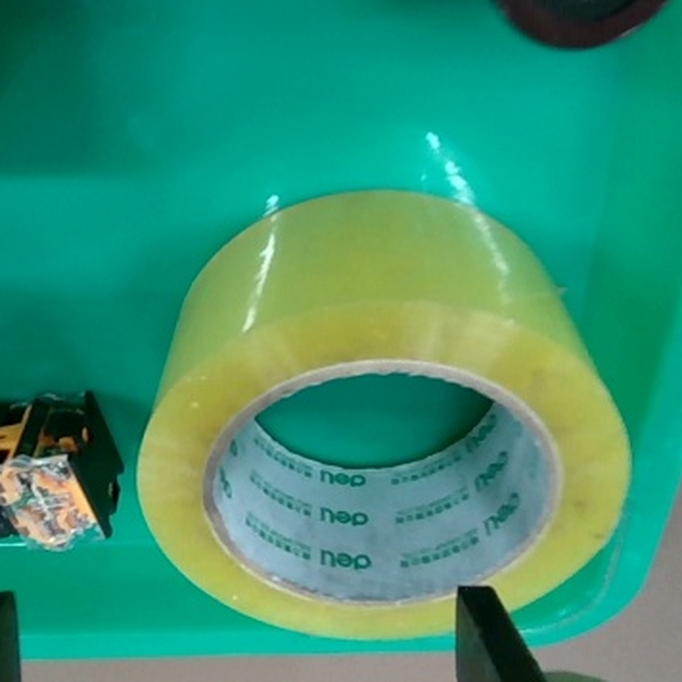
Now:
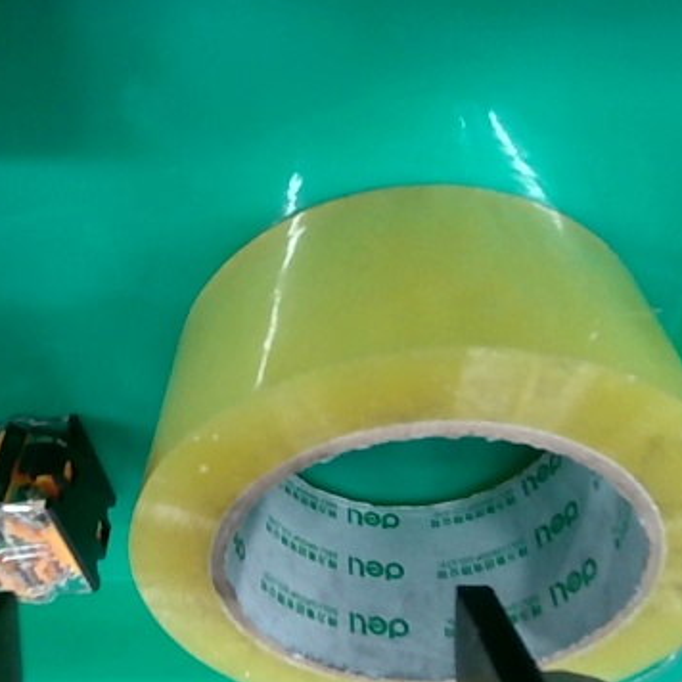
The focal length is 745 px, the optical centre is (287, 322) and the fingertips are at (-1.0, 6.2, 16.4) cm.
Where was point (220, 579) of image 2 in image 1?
[209, 503]
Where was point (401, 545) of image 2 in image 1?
[366, 498]
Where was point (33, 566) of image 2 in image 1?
[56, 515]
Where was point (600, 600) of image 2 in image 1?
[520, 523]
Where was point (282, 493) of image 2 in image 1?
[264, 455]
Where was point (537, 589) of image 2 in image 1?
[475, 524]
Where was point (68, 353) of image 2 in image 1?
[84, 337]
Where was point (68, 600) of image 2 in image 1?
[85, 549]
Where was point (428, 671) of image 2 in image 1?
[385, 593]
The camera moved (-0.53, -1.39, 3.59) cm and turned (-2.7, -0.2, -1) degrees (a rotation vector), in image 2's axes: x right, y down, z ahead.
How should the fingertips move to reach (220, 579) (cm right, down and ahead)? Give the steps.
Same point in image 1: (209, 503)
Lens distortion: small
Corrected for the turn = (209, 503) rotated by (2.7, 0.2, 1) degrees = (210, 465)
Shift in y = 465 - 579 = -114 px
Pixels from centre = 465 - 322 = 143 px
Depth = (focal length × move down - pixels from centre × move ahead) / shift = (745 × (-1.39) - 143 × 3.59) / (-114) = (-1035.55 - 513.37) / (-114) = -1548.92 / (-114) = 13.6 cm
Right of the camera = (x - centre x) × depth / focal length = (220 - 287) × 13.6 / 745 = -1.2 cm
Down from the camera = (y - centre y) × depth / focal length = (579 - 322) × 13.6 / 745 = 4.7 cm
From the fingertips = (right, down, depth) - fingertips = (-1.2, 4.7, 13.6) - (-1.0, 6.2, 16.4) = (-0.2, -1.5, -2.8) cm
Would closing now pinch that exact spot? maybe
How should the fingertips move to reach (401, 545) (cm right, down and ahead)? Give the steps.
Same point in image 1: (366, 498)
Lens distortion: small
Corrected for the turn = (366, 498) rotated by (2.7, 0.2, 1) degrees = (365, 463)
Shift in y = 463 - 545 = -82 px
Pixels from centre = 463 - 322 = 141 px
Depth = (focal length × move down - pixels from centre × move ahead) / shift = (745 × (-1.39) - 141 × 3.59) / (-82) = (-1035.55 - 506.19) / (-82) = -1541.74 / (-82) = 18.8 cm
Right of the camera = (x - centre x) × depth / focal length = (401 - 287) × 18.8 / 745 = 2.9 cm
Down from the camera = (y - centre y) × depth / focal length = (545 - 322) × 18.8 / 745 = 5.6 cm
From the fingertips = (right, down, depth) - fingertips = (2.9, 5.6, 18.8) - (-1.0, 6.2, 16.4) = (3.9, -0.6, 2.4) cm
Would closing now pinch that exact spot? no
